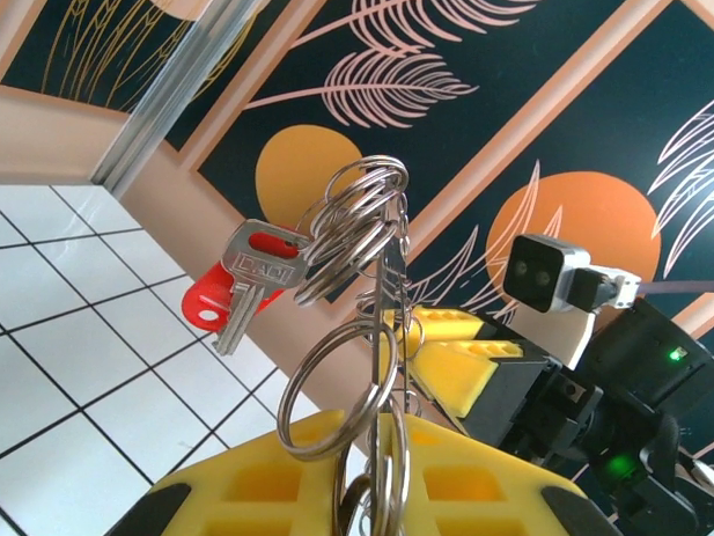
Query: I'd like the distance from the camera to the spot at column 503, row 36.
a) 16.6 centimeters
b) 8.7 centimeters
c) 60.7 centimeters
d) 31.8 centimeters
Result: c
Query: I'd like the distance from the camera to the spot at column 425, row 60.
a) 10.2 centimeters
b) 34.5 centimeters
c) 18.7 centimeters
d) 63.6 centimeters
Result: d
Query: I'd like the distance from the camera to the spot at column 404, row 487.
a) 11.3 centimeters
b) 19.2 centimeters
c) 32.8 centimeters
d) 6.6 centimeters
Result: d
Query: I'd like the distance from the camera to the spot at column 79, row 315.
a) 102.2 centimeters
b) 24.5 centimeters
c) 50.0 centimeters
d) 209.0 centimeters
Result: c
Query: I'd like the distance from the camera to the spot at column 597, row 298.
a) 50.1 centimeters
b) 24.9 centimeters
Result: b
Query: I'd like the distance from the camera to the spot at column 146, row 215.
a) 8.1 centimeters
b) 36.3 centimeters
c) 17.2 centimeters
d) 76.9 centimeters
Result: d
